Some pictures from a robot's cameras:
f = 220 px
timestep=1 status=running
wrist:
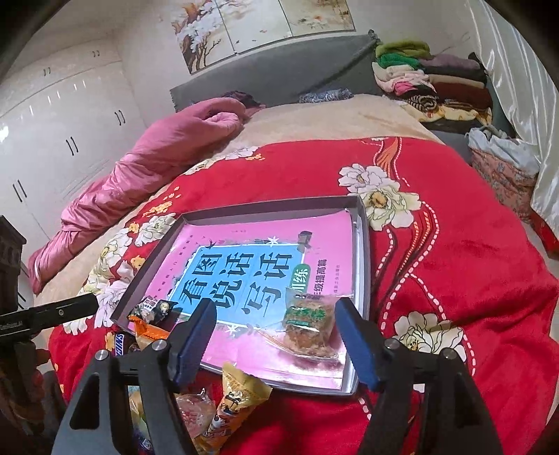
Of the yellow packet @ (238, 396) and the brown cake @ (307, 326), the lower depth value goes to the yellow packet.
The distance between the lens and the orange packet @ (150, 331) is 5.6 inches.
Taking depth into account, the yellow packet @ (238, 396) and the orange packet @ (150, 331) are 3.4 inches apart.
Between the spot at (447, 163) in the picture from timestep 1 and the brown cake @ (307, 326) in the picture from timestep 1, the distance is 16.5 inches.
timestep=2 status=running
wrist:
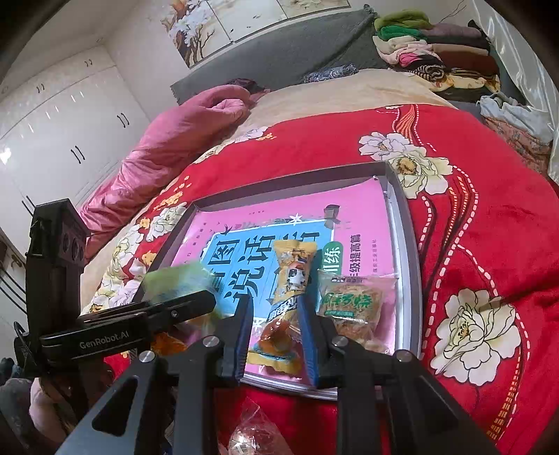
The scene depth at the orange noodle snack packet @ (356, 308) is 4.7 inches.
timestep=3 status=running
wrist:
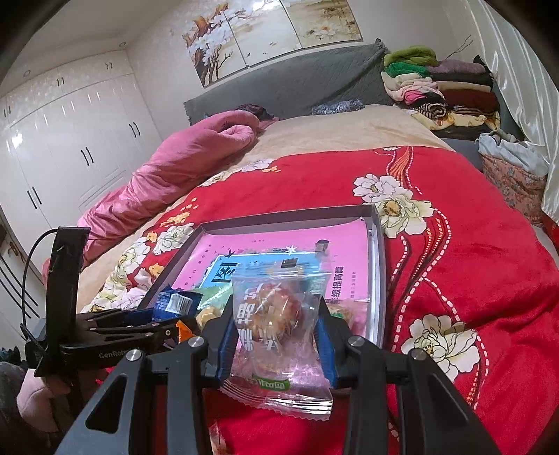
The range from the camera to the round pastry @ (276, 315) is 3.4 inches.
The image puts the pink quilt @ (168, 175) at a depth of 28.1 inches.
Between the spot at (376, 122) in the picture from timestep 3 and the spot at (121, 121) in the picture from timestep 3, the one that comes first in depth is the spot at (376, 122) in the picture from timestep 3.
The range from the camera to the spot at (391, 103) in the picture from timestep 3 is 52.8 inches.
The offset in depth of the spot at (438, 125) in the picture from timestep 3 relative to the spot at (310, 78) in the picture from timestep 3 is -22.3 inches.
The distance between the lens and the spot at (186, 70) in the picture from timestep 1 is 65.9 inches.
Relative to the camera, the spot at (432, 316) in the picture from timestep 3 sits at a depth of 5.9 inches.
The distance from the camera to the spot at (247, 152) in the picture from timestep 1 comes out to 23.5 inches.
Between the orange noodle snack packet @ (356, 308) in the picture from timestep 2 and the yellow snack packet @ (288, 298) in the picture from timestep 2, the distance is 2.0 inches.
